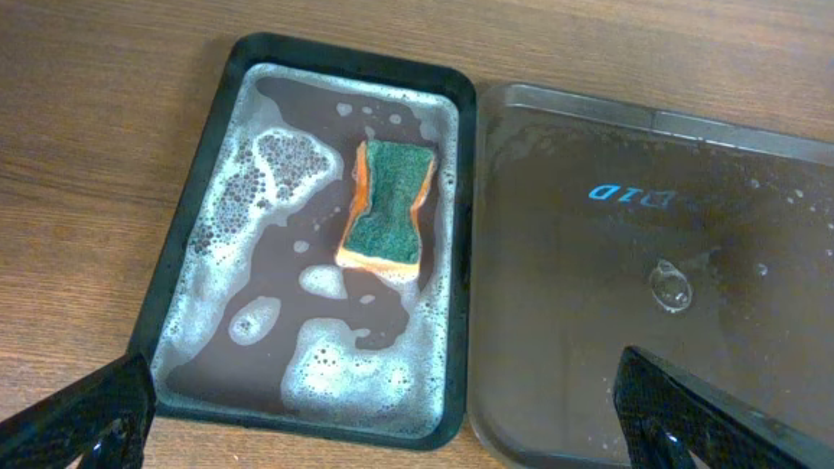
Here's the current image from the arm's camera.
side offset from the fingertips to the green-and-orange sponge located at column 390, row 205 (cm; count right as positive): 0.1
forward distance from the jaw tips along the gripper's axis to the narrower black tray located at column 199, row 289 (cm): 17.1
TCP to the green-and-orange sponge located at column 390, row 205 along tool axis (cm): 22.1
lateral gap from the gripper to the narrower black tray located at column 199, row 289 (cm; use signs: + is right): -11.9
